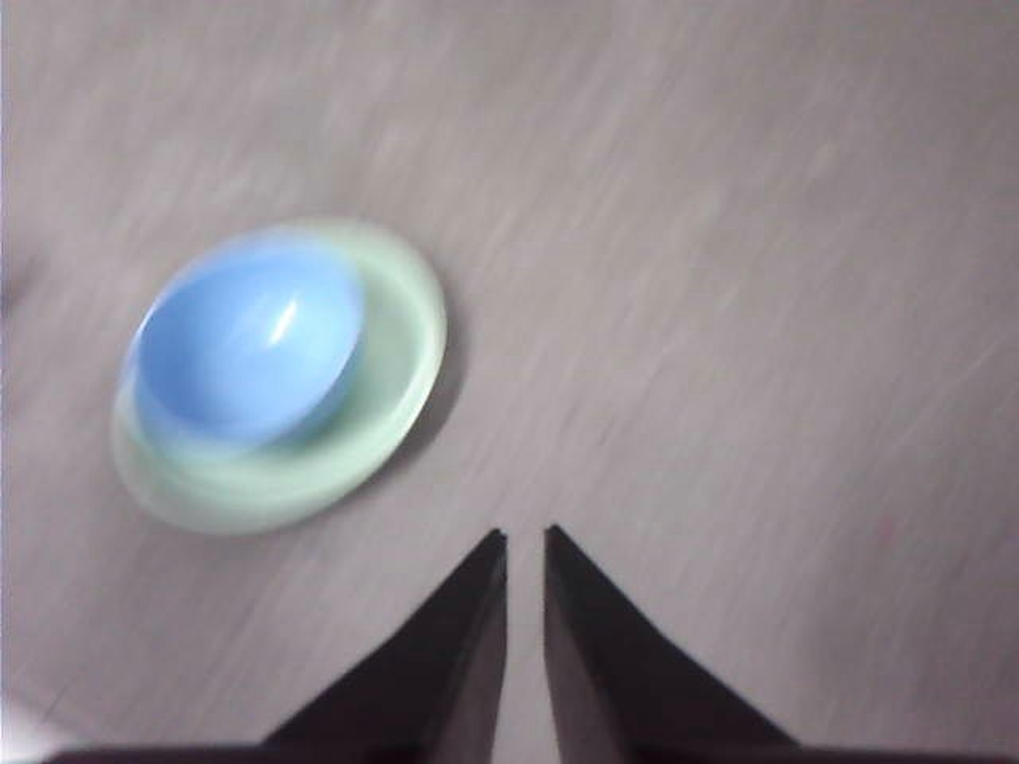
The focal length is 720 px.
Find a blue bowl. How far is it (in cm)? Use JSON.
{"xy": [242, 354], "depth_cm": 46.9}
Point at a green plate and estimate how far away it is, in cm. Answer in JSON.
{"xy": [257, 492], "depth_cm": 42.1}
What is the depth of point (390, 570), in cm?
39.8
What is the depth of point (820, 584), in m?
0.374
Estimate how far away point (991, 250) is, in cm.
46.8
